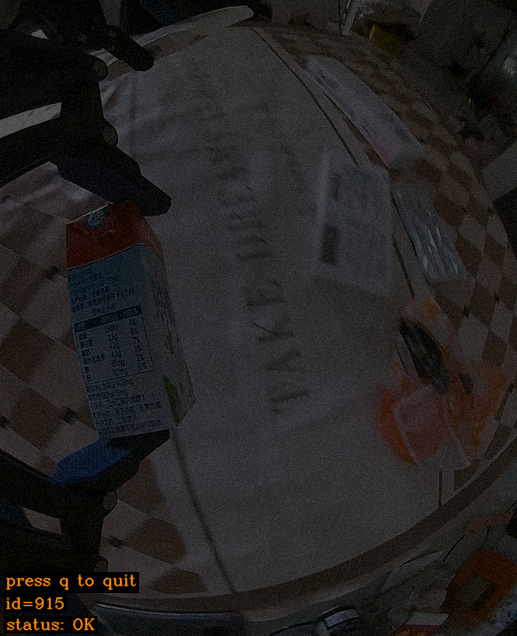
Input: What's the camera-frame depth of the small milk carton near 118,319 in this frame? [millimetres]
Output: It's roughly 78 millimetres from the lens.
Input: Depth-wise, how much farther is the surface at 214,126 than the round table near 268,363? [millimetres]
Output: 36 millimetres farther.
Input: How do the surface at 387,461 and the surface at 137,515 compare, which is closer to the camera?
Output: The surface at 137,515 is closest.
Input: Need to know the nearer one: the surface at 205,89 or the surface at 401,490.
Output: The surface at 401,490 is closest.
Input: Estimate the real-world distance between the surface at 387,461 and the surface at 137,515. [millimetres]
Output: Approximately 209 millimetres.
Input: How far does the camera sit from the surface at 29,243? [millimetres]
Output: Its depth is about 180 millimetres.
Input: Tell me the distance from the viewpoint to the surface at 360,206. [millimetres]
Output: Approximately 227 millimetres.
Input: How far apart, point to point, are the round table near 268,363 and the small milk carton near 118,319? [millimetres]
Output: It's about 128 millimetres.
